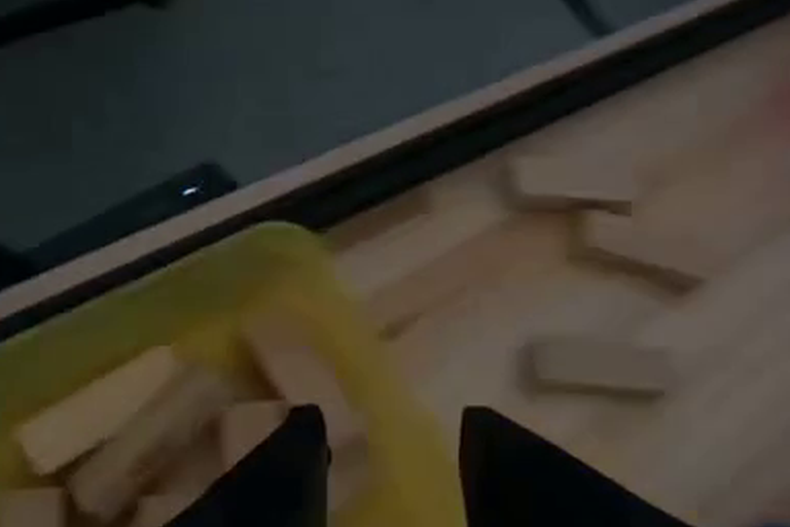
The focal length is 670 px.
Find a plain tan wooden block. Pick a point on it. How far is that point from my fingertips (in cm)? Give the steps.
Where the fingertips would meet: pixel (401, 444), depth ≈ 11.0 cm
Plain tan wooden block: pixel (77, 425), depth ≈ 28.0 cm
Forward = object depth - fingertip depth = 28.0 - 11.0 = 17.0 cm
Right of the fingertips ≈ -12.1 cm
Down from the fingertips ≈ 2.2 cm
Straight-line distance = √(forward² + right² + down²) = √(17.0² + (-12.1)² + 2.2²) = 21.0 cm
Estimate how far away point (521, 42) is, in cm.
163.7
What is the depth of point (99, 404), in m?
0.285
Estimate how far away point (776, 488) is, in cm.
34.5
